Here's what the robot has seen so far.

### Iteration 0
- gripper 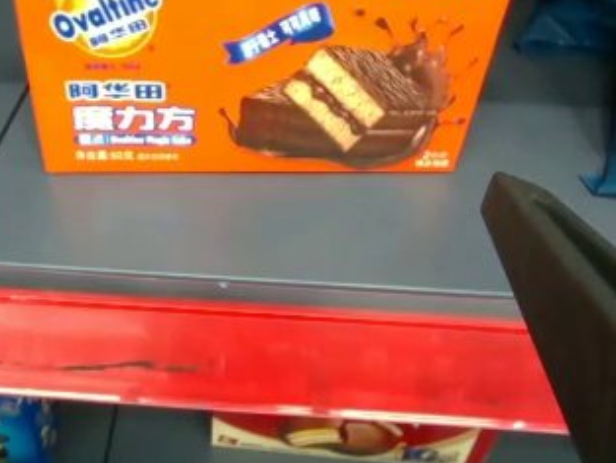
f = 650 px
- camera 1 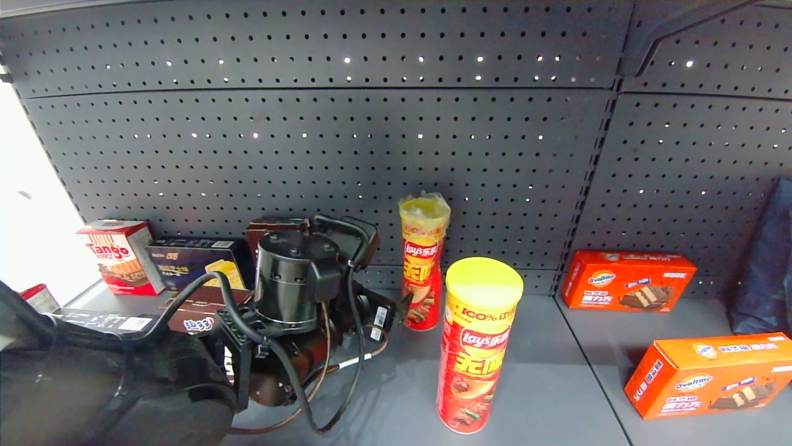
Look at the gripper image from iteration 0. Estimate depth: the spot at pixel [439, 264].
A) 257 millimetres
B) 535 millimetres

A


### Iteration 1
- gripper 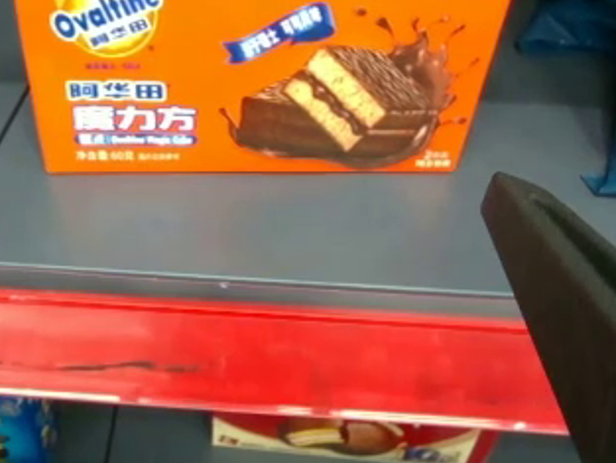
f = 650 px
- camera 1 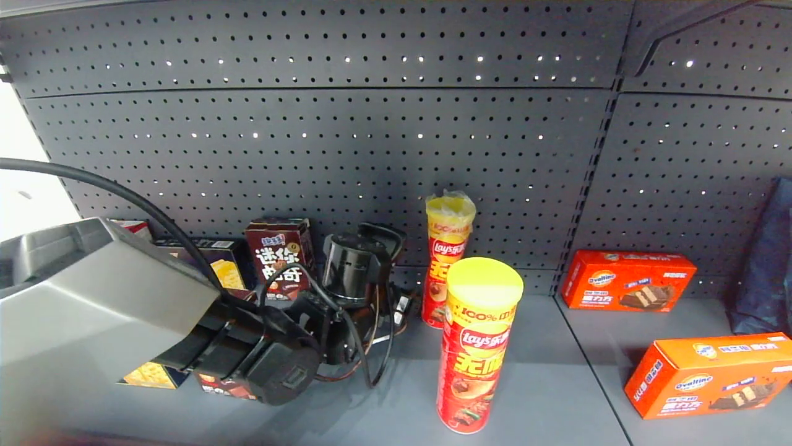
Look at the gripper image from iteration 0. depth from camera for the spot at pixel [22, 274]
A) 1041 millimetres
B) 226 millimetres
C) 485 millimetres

B

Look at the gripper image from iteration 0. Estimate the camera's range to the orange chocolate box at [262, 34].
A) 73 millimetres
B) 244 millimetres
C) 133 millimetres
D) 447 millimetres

B

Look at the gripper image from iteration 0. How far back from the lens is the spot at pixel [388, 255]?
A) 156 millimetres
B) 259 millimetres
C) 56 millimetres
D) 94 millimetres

B

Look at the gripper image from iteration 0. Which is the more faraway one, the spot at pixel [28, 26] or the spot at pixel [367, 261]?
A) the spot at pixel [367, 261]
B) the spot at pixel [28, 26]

A

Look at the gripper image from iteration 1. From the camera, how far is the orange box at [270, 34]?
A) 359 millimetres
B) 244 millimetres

B

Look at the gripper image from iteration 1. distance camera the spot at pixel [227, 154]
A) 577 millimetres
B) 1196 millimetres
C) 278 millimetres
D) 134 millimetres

C

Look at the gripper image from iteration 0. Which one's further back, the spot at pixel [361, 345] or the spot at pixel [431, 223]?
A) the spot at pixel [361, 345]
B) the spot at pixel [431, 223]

B

